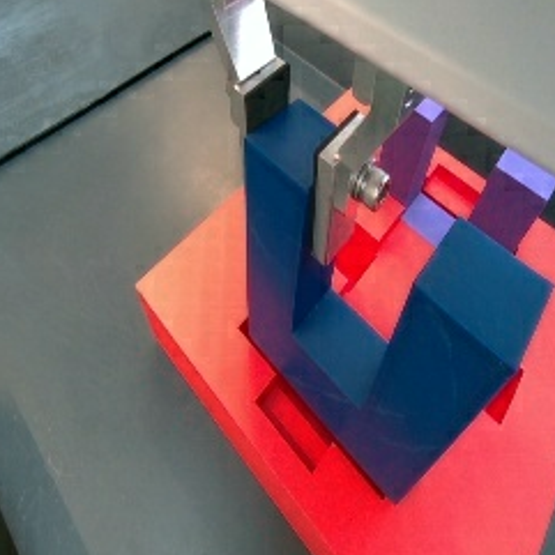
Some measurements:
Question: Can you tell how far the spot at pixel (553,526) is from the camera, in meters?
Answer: The range from the camera to the spot at pixel (553,526) is 0.221 meters.

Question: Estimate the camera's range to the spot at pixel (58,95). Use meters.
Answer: The range from the camera to the spot at pixel (58,95) is 0.360 meters.

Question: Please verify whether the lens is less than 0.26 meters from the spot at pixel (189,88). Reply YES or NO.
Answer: NO

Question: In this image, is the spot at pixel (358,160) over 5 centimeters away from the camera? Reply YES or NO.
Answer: YES

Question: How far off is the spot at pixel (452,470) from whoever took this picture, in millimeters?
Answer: The spot at pixel (452,470) has a depth from the camera of 181 millimeters.

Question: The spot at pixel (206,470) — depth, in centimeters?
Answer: The camera sees the spot at pixel (206,470) at a depth of 22.8 centimeters.

